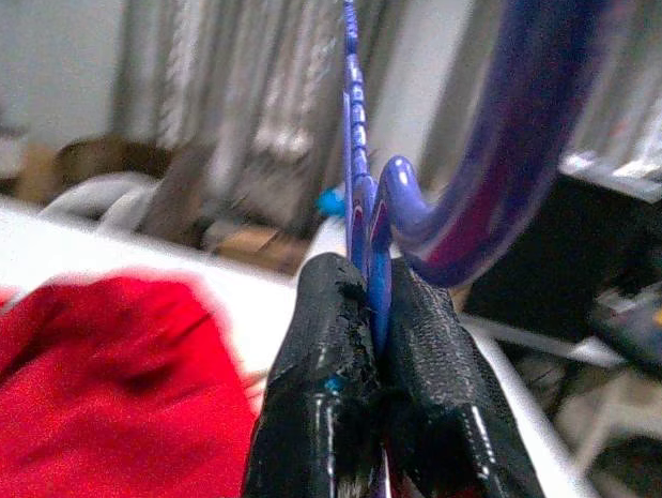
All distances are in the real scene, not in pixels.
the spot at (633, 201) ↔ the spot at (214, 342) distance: 82.0 centimeters
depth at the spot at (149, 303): 34.8 centimeters
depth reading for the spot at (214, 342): 37.9 centimeters
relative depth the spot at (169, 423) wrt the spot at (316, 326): 18.1 centimeters
